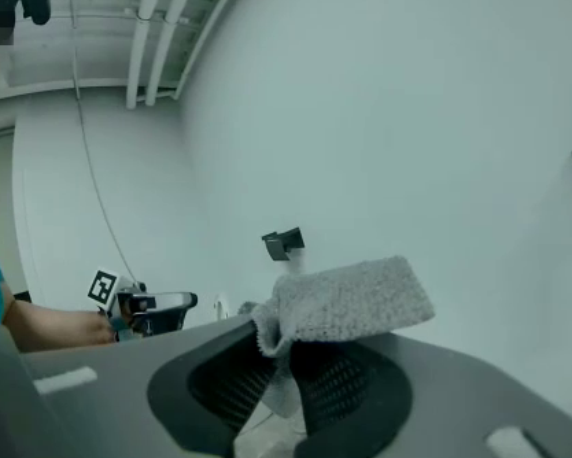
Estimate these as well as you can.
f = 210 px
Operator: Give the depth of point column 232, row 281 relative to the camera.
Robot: 164.0 centimetres
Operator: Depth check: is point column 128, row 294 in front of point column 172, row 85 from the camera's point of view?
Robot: yes
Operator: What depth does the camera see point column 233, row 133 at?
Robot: 112.6 centimetres
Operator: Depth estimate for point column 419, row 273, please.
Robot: 59.5 centimetres
